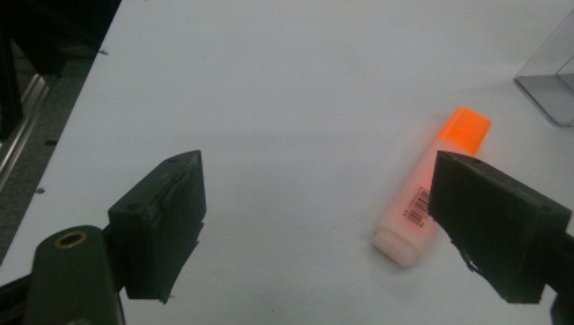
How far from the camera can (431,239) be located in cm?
15.7

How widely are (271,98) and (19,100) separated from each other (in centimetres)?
110.8

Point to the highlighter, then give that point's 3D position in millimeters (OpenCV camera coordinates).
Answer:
(416, 197), at (69, 19, 153)

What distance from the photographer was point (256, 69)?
0.748 ft

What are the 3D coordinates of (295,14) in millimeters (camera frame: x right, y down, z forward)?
(10, -142, 282)

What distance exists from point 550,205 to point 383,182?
11.1 cm

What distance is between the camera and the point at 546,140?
20.7 cm

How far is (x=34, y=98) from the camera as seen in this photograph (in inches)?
38.54

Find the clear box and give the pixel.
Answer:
(551, 87)

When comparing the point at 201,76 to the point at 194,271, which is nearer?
the point at 194,271

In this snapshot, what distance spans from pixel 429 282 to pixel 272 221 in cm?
8.4

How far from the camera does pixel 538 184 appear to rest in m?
0.183

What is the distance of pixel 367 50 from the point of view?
10.03 inches

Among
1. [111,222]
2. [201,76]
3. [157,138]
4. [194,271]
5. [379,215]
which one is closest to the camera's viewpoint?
[111,222]

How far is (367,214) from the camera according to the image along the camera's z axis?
163 mm

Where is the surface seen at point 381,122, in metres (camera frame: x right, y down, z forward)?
(0.067, -0.027, 0.205)

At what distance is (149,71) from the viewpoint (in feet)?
0.719

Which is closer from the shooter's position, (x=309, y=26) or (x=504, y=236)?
(x=504, y=236)

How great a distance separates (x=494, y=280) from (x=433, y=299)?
0.075m
